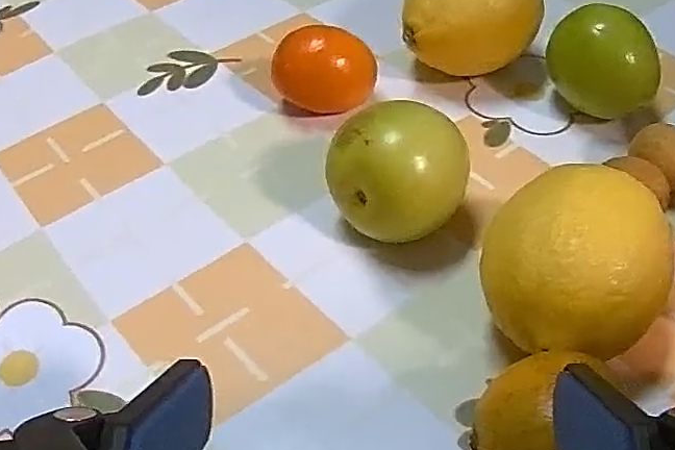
If this photo were printed on thin paper and viewed from the printed side, on which side would the lemon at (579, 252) be: right or left? Right.
Is pulling the smooth round green fruit at (399, 168) to the left in the photo a way to move it away from the lemon? Yes.
If you slide a card upward over the picture from the bottom, which of the smooth round green fruit at (399, 168) or the lemon disappears later? The smooth round green fruit.
